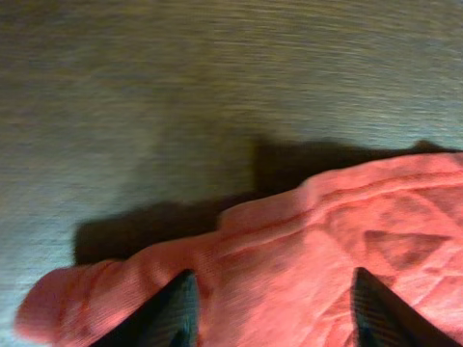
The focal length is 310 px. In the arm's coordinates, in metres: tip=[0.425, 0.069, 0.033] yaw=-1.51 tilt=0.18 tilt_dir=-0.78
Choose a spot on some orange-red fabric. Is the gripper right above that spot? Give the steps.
Orange-red fabric: at (459, 223)
Spot straight below the gripper: (268, 254)
Error right in the picture: about 0.086 m
Error up in the picture: about -0.002 m
Picture right, in the arm's axes = (cos(yaw), sin(yaw)) = (cos(-1.51), sin(-1.51)) = (0.061, -0.998)
Picture up, in the arm's axes = (-sin(yaw), cos(yaw)) = (0.998, 0.061)
Move = error right * picture right + error up * picture up = 0.086 * (0.061, -0.998) + (-0.002) * (0.998, 0.061) = (0.003, -0.086) m
New position = tip + move = (0.425, 0.069) + (0.003, -0.086) = (0.428, -0.017) m
Length of the move = sqrt(0.003^2 + (-0.086)^2) = 0.086 m
Lined up (within 0.02 m)? 0.086 >= 0.02, so no
